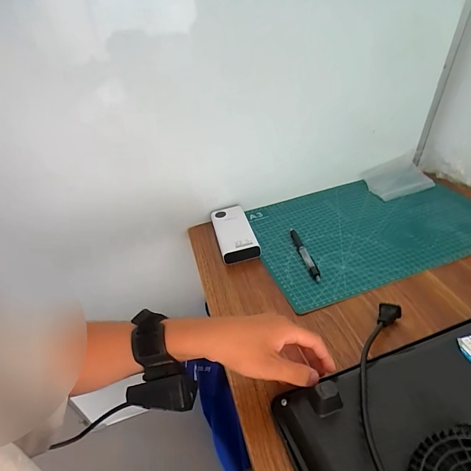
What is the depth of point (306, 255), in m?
0.577
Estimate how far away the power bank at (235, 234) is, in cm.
63.7
